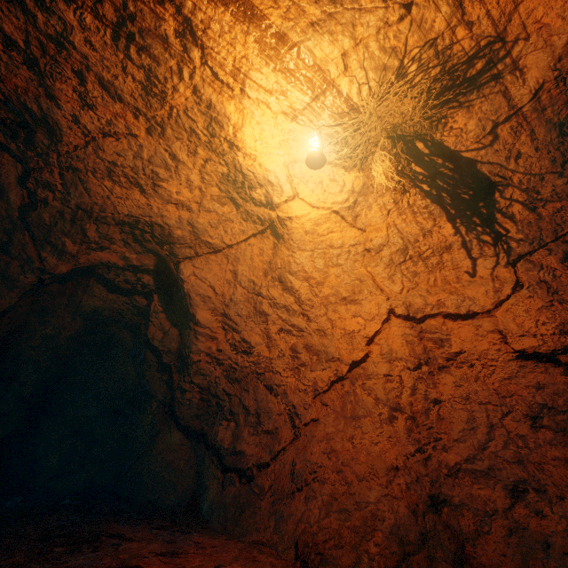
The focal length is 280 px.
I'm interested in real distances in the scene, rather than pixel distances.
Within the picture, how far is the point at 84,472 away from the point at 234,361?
3128 mm

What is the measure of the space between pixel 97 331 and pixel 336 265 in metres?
4.76

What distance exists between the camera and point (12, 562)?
231 cm

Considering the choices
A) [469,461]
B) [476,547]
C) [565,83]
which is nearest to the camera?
[476,547]

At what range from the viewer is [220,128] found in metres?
3.72

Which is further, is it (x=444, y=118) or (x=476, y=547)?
(x=444, y=118)

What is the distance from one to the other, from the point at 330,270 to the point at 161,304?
331cm

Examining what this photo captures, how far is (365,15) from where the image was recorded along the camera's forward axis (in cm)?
316

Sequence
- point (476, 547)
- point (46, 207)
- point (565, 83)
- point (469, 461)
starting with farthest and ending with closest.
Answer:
1. point (46, 207)
2. point (565, 83)
3. point (469, 461)
4. point (476, 547)

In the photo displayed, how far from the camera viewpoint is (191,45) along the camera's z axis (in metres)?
3.11

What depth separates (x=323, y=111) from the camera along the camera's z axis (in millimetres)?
3877

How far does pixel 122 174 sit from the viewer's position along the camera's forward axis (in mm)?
4141

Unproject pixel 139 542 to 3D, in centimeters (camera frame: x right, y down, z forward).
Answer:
(-144, 258, 283)

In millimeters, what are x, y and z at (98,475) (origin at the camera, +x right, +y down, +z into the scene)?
(-3148, 3254, 4832)

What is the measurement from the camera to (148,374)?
529 cm

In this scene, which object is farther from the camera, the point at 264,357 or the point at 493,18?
the point at 264,357

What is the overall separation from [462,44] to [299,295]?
3702 millimetres

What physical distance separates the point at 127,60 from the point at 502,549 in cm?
601

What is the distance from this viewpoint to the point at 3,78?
329 centimetres

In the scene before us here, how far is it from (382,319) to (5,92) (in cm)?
548

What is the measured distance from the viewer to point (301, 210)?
4.38 m

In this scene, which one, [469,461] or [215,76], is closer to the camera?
[469,461]

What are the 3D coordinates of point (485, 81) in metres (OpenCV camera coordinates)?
(2.50, -2.51, 3.52)
